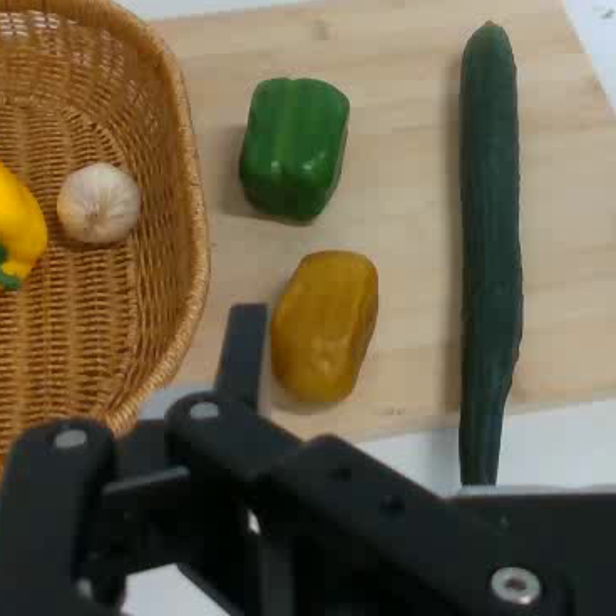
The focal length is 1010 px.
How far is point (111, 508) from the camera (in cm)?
12.7
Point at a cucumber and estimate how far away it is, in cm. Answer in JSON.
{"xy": [491, 248], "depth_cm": 60.3}
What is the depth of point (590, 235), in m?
0.651
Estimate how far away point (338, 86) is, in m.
0.726
